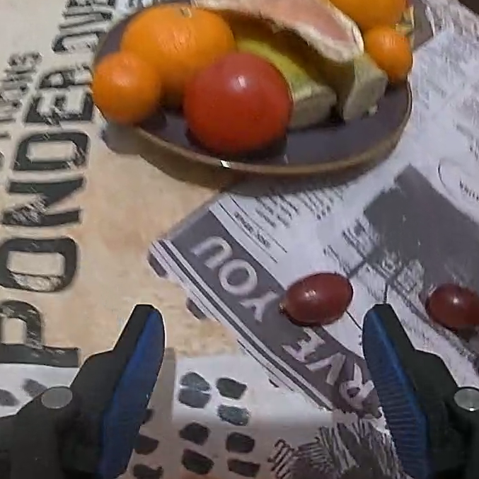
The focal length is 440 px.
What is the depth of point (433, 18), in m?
0.340
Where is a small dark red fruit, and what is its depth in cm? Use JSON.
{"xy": [455, 307], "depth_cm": 17.7}
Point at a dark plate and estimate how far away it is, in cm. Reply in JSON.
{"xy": [329, 147], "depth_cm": 22.5}
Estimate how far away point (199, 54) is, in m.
0.206
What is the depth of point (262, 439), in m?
0.140
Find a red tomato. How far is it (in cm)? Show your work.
Location: (238, 102)
Opposite edges: (191, 132), (284, 79)
Size in pixels = √((284 - 191)² + (132 - 79)²) = 107 px
True size ≈ 4.7 cm
Distance from the camera = focal length · true size / size in pixels = 440 · 4.7 / 107 = 19.3 cm
